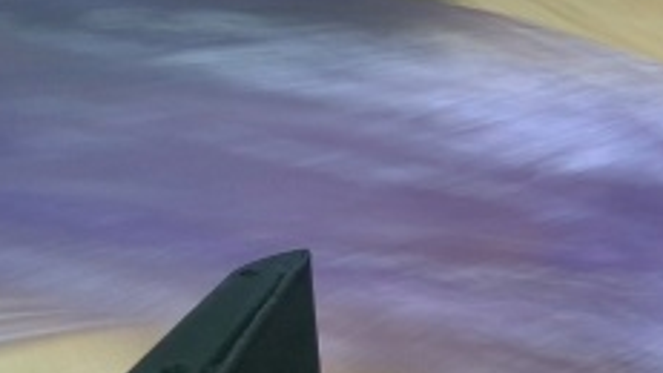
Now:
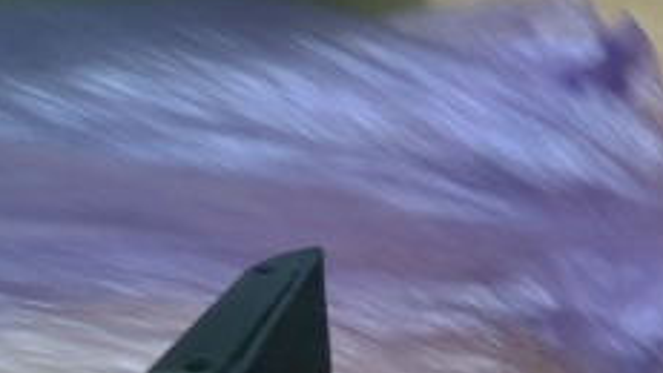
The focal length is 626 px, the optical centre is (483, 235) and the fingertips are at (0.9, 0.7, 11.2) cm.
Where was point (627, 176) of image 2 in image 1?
[656, 172]
